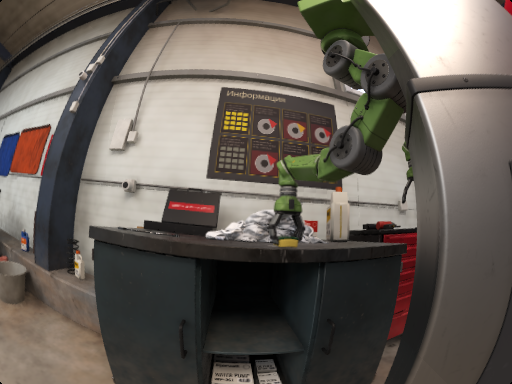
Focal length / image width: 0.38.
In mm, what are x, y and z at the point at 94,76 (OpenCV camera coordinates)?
(-1525, -1090, 1116)

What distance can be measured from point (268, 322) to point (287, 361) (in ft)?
0.743

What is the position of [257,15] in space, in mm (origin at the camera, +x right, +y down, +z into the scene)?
(21, -2507, 1913)

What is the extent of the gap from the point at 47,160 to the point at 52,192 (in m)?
0.342

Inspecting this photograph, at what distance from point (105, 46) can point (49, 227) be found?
75.24 inches

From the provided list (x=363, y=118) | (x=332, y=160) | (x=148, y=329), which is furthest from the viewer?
(x=148, y=329)

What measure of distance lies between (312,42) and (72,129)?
9.289ft

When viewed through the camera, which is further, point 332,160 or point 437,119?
point 332,160

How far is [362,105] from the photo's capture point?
324 mm

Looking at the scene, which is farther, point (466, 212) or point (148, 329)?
point (148, 329)

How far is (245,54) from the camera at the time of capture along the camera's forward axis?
1.698 metres

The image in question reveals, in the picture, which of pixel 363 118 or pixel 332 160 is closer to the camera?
pixel 363 118

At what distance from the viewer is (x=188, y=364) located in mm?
414

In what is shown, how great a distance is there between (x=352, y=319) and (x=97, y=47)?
3.862m

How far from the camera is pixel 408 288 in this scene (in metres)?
0.845

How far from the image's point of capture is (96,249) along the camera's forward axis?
0.449 m

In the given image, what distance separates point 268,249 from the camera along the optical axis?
50.8 cm

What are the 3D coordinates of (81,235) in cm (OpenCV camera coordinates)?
(-153.3, 38.2, 116.3)

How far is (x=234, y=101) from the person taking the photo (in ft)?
5.063

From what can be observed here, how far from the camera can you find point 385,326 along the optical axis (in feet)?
1.671

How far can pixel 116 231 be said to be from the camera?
0.461 metres

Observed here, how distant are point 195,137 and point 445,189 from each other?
5.125 feet

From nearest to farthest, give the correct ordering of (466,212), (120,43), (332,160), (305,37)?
1. (466,212)
2. (332,160)
3. (120,43)
4. (305,37)
